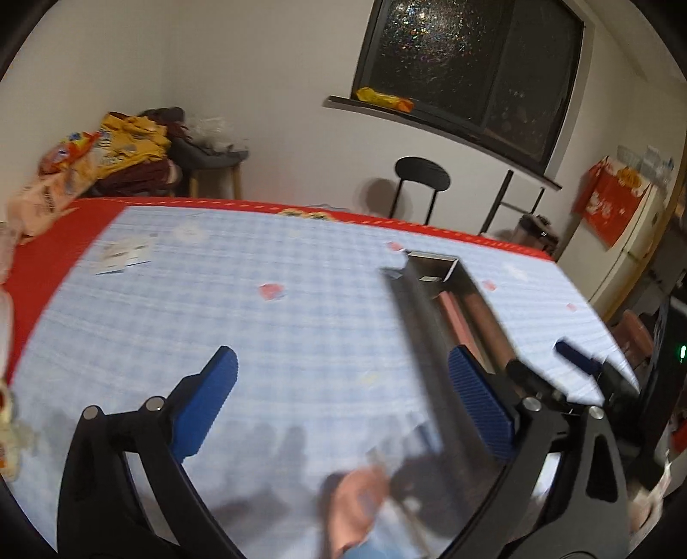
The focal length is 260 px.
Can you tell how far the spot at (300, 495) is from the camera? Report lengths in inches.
5.5 in, roughly.
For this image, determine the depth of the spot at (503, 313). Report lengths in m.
Estimated at 0.359 m.
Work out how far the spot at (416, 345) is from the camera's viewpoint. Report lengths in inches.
About 11.0 in from the camera.
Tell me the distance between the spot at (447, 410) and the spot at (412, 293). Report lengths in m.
Roughly 0.155 m.
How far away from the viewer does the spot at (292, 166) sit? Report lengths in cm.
Close to 109.2 cm.
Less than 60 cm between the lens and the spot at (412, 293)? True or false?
True
